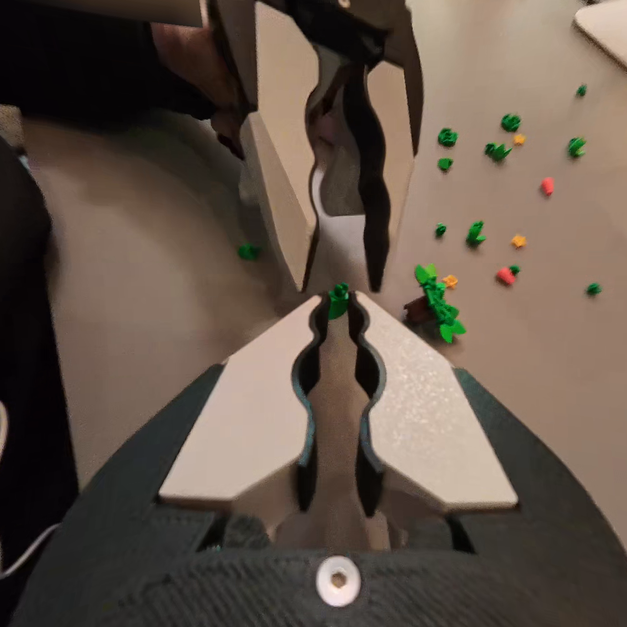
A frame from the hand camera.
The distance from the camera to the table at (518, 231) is 0.263 metres.
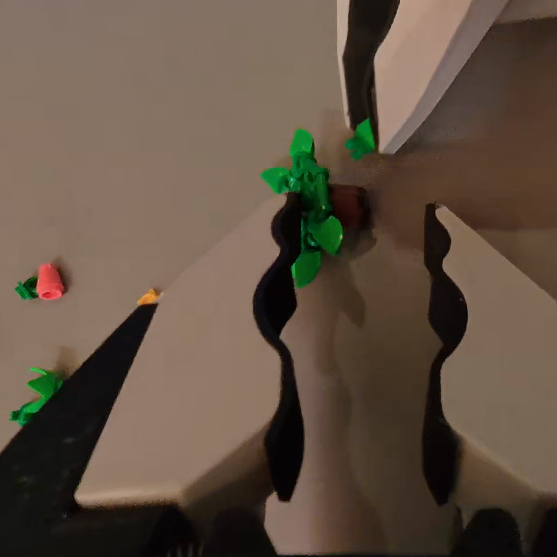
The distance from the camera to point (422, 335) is 0.150 metres.
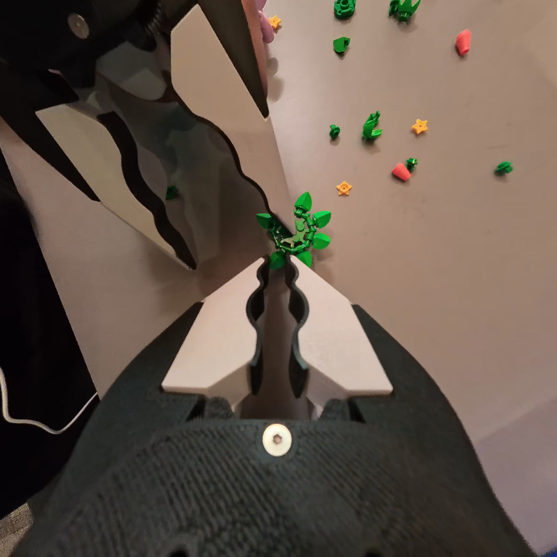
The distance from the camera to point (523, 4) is 0.159 metres.
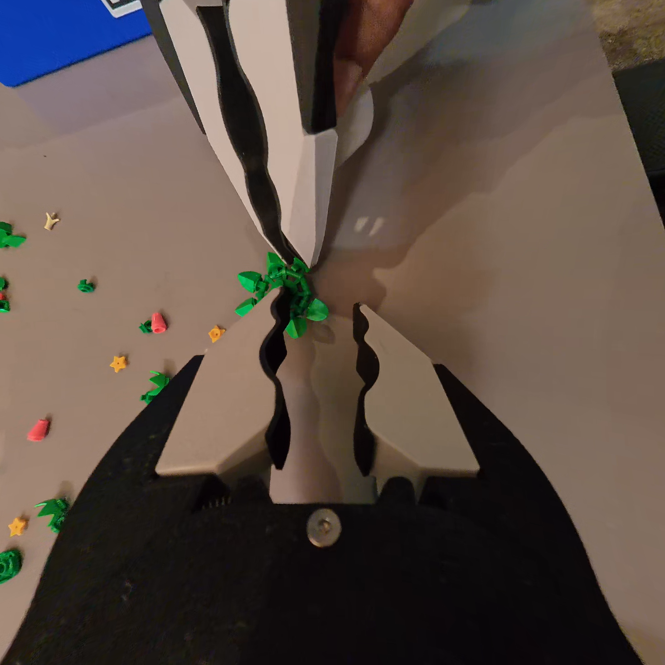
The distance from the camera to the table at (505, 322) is 0.149 metres.
